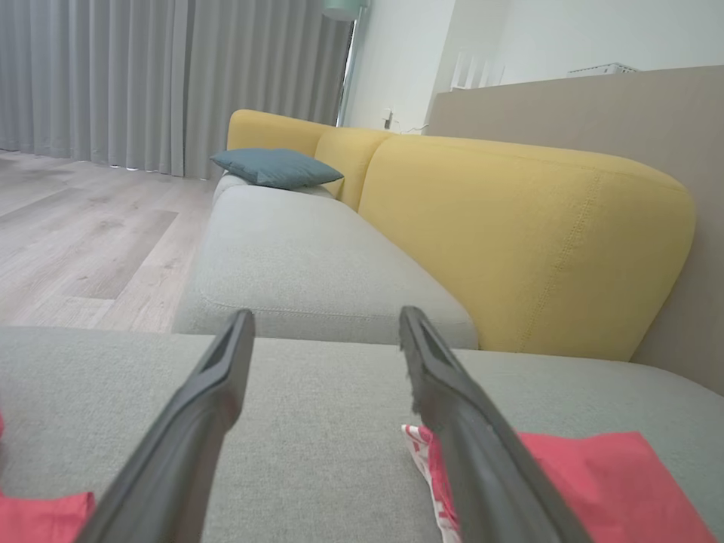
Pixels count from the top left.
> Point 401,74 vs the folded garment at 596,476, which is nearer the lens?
The folded garment at 596,476, by the look of it.
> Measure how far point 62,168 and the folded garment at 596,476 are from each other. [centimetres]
~357.9 cm
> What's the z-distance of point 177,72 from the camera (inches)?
About 120.2 in from the camera.
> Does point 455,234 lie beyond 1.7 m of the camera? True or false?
false
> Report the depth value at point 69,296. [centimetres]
The camera is 105.4 cm from point 69,296.
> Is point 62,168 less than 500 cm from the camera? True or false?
true
